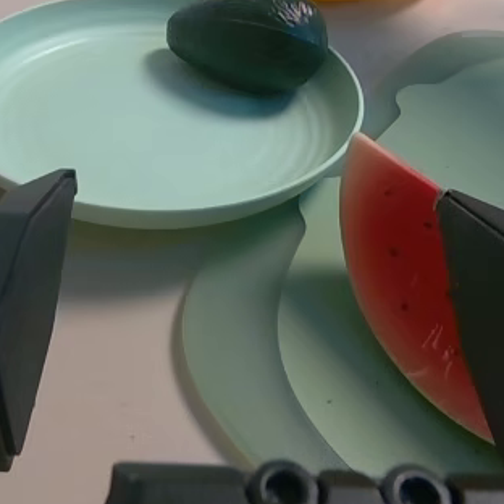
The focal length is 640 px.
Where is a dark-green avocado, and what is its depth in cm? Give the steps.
Pixel: (247, 37)
Edge pixels: (167, 39), (327, 39)
Size in the image = 327 - 167 = 160 px
True size ≈ 8.2 cm
Distance from the camera = focal length · true size / size in the image = 640 · 8.2 / 160 = 32.8 cm
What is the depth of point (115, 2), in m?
0.359
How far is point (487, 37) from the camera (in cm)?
37.2
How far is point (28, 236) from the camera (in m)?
0.098
